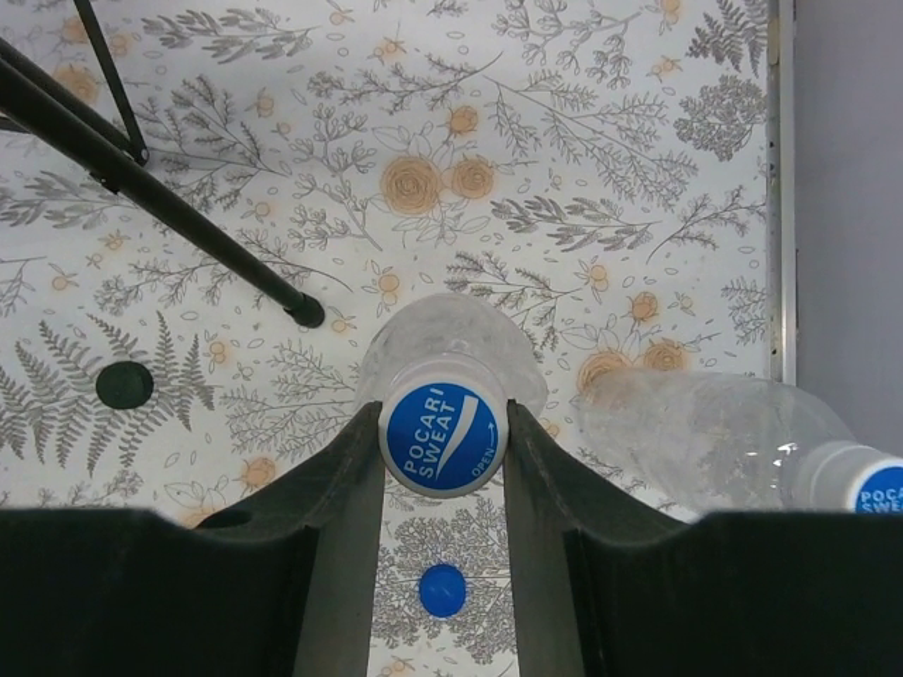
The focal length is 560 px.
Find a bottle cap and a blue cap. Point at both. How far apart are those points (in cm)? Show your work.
Bottle cap: at (443, 419), depth ≈ 12.4 cm
Blue cap: at (443, 588), depth ≈ 34.7 cm
Gap in the image plane ≈ 13.7 cm
Depth gap = 34.7 − 12.4 = 22.3 cm
Straight-line distance = √(gap in the image plane² + depth gap²) = √(13.7² + 22.3²) = 26.2 cm
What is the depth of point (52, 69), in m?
0.35
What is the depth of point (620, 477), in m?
0.37
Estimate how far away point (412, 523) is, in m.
0.36
